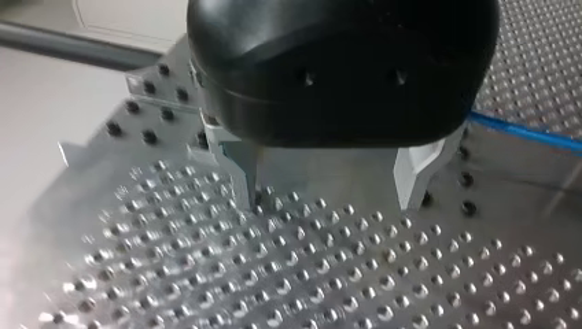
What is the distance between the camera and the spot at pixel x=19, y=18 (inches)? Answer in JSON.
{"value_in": 69.4}
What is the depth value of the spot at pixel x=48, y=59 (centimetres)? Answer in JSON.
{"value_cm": 158.0}
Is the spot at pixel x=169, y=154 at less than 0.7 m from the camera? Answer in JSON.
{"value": true}
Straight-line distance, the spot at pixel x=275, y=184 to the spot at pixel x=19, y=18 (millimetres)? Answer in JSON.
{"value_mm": 1980}
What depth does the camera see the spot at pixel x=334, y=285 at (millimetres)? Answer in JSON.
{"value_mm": 250}
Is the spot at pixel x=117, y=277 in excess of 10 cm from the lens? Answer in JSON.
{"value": true}
